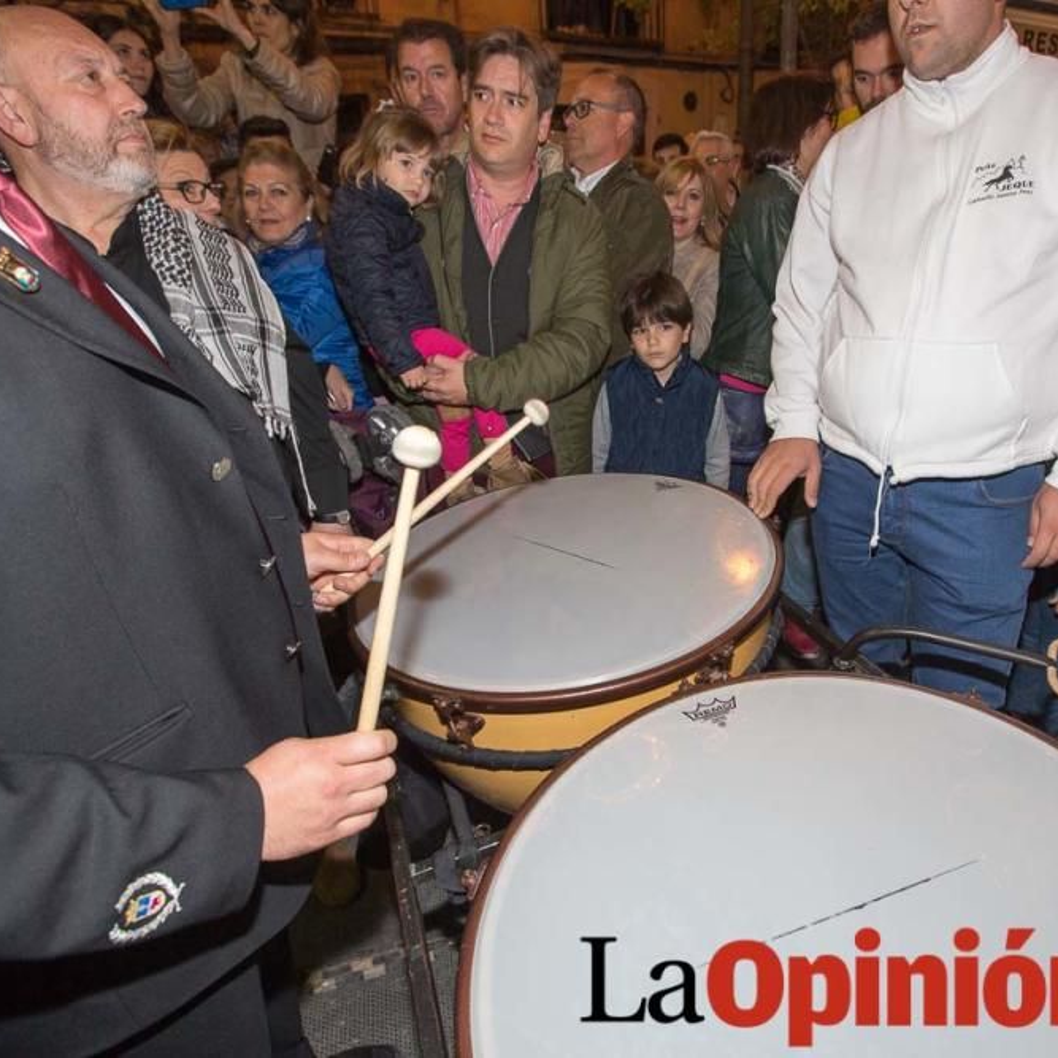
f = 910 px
Can u tell how long the metal ring on drum @ (x=570, y=614) is
In meters, please.

approximately 0.57m

I need to know which of the white fleece jacket @ (x=981, y=278) and the drumstick @ (x=379, y=652) is farther from the camera.

the white fleece jacket

